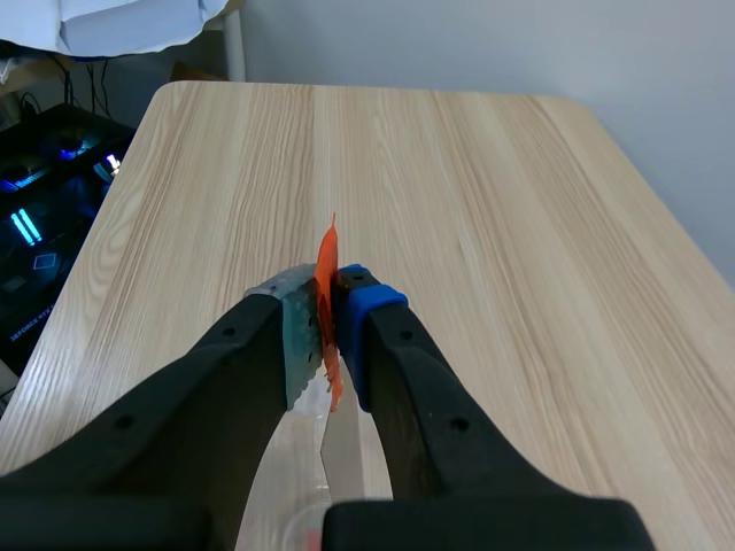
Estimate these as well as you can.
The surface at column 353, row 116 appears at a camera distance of 575 millimetres.
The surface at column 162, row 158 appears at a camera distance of 484 millimetres.
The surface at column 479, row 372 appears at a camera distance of 343 millimetres.
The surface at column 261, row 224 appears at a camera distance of 430 millimetres.
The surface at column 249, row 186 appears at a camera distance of 466 millimetres.
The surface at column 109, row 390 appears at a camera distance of 309 millimetres.
